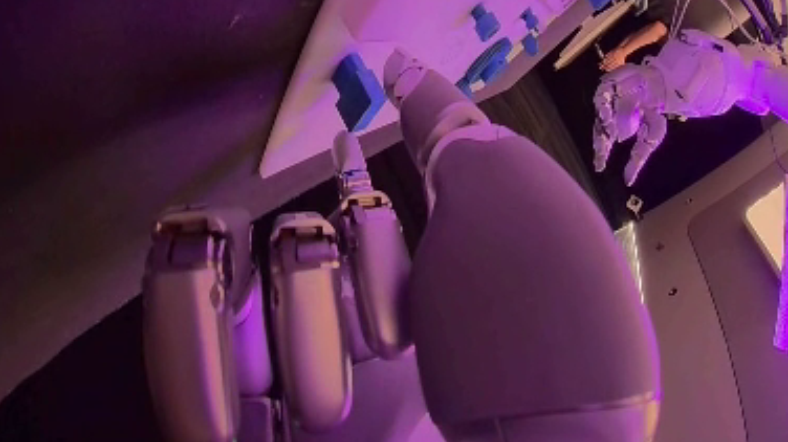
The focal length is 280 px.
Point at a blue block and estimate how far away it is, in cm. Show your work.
Position in the image: (359, 86)
Opposite edges: (337, 107), (374, 75)
Size in pixels = √((374 - 337)² + (107 - 75)²) = 49 px
True size ≈ 2.2 cm
Depth = focal length × true size / size in pixels = 280 × 2.2 / 49 = 12.6 cm
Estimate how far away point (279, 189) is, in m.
0.222
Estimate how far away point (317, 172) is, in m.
0.261
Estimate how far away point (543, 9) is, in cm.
27.8
